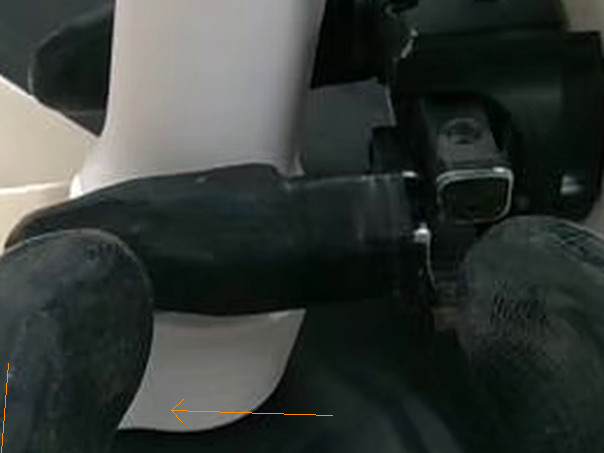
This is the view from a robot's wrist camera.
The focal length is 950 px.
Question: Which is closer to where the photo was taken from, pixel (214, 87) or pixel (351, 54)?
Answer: pixel (214, 87)

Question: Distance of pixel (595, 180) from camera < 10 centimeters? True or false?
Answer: false

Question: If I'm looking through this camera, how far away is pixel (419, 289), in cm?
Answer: 14.7

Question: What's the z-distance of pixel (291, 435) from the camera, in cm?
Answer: 19.8

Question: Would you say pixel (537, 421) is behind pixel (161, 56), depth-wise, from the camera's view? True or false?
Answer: false

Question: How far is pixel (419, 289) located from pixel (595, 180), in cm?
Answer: 3.7

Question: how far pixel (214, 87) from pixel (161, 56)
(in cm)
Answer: 1.0

